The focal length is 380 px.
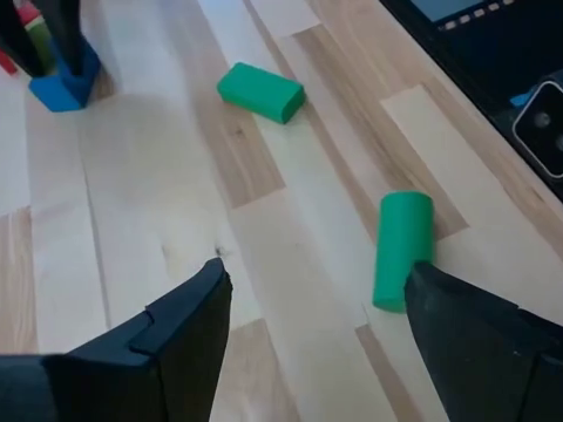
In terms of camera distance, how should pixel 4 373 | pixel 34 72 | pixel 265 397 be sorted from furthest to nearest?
pixel 34 72 → pixel 265 397 → pixel 4 373

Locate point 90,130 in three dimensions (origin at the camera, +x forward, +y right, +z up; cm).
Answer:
(30.4, -15.3, 6.4)

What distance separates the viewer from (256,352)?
20.5 cm

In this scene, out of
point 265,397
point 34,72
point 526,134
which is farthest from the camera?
point 34,72

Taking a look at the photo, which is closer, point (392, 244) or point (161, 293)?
point (392, 244)

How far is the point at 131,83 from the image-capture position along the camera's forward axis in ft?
1.056

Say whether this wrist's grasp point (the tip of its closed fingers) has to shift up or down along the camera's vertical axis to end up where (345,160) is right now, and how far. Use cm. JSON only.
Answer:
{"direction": "up", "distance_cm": 5.4}

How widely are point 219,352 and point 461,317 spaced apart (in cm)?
5.6

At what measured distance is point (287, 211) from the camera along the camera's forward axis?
0.243 meters

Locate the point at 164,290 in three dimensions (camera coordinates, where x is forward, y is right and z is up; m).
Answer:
(0.230, -0.071, -0.048)

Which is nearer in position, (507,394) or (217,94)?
(507,394)

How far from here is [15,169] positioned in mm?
296

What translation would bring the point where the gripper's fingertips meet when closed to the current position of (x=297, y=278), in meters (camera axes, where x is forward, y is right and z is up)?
(0.112, -0.001, -0.019)

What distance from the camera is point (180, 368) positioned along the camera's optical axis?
6.7 centimetres

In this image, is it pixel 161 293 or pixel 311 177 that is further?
pixel 311 177

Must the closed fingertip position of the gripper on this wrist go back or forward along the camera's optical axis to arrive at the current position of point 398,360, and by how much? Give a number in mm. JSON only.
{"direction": "forward", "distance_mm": 83}

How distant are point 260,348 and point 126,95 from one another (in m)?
0.236

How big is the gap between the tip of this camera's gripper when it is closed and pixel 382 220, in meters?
0.110

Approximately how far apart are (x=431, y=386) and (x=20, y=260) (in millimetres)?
266

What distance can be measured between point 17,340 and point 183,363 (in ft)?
0.727

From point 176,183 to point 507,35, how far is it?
0.883 feet

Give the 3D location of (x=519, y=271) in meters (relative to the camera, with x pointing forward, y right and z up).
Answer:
(0.204, 0.129, -0.033)

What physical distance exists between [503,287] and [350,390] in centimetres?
9.8

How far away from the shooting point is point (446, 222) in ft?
0.732

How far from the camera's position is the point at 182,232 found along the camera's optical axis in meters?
0.247

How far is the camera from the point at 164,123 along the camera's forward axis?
0.295m

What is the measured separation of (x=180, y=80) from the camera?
31.5 centimetres
